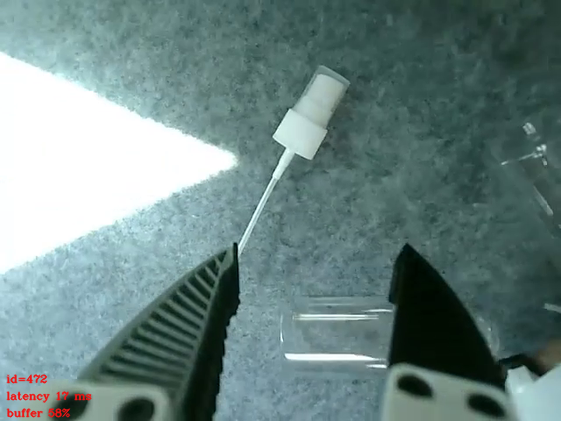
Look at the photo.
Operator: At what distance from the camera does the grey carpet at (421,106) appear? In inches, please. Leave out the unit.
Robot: 7.6
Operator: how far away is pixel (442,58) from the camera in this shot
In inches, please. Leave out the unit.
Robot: 7.3
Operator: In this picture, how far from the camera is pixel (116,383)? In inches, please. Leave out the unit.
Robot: 3.1
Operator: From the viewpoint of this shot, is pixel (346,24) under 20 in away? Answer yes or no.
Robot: Yes.
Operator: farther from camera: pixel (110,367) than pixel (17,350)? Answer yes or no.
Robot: No.
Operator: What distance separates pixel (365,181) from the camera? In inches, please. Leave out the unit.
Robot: 8.2
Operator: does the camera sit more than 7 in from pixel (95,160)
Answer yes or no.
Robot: Yes.
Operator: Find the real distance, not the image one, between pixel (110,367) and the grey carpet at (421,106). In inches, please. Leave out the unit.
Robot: 6.8
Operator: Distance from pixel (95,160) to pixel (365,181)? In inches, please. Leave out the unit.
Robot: 5.9
